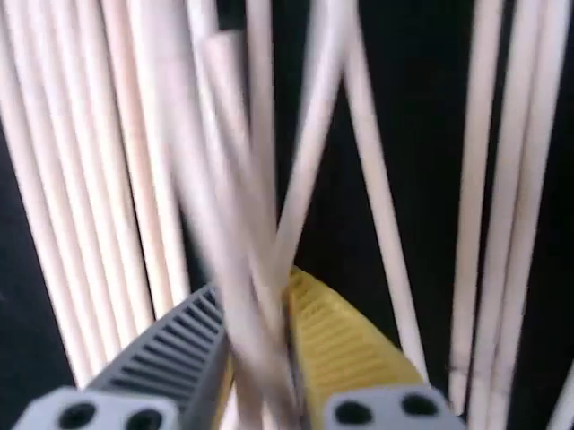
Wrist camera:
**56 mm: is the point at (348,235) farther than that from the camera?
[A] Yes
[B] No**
A

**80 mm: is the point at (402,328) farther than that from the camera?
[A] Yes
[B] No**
A

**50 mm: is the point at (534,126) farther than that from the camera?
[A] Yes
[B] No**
A

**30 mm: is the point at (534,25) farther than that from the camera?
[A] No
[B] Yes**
B

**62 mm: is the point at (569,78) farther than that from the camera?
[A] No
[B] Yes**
B

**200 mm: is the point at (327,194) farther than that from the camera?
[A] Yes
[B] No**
B

